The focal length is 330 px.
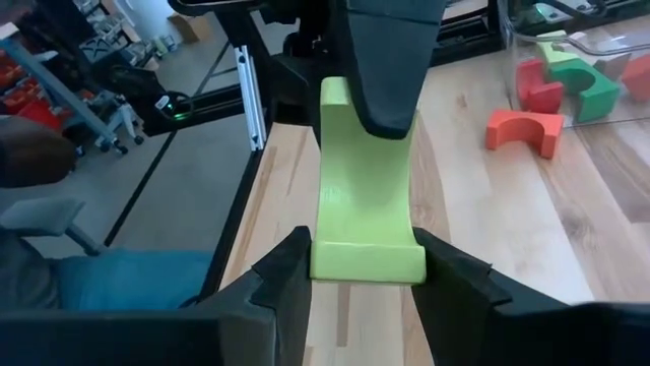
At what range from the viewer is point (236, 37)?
464 millimetres

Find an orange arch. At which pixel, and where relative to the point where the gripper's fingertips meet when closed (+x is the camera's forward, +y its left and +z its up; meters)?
(523, 129), offset (0.213, -0.179, 0.072)

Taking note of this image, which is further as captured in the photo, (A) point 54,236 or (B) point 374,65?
(A) point 54,236

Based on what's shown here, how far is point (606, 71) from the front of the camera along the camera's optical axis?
313 millimetres

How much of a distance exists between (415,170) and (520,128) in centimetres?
10.9

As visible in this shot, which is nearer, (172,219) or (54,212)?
(54,212)

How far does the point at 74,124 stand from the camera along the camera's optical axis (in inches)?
101.89

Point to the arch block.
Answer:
(362, 220)

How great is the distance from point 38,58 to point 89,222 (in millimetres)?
1170

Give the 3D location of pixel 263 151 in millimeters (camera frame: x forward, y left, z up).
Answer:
(470, 96, 46)

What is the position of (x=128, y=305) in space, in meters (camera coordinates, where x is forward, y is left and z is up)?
(0.590, 0.366, -0.218)

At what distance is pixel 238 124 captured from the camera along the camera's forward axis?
7.431 feet

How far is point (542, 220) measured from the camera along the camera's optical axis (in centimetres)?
27.4

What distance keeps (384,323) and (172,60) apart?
12.692 ft

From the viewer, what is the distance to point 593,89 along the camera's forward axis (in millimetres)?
306

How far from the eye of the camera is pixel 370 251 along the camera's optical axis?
85 millimetres

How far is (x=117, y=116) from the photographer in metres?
2.618

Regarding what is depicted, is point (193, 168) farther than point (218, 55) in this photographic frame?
No

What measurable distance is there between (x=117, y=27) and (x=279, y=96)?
3957mm
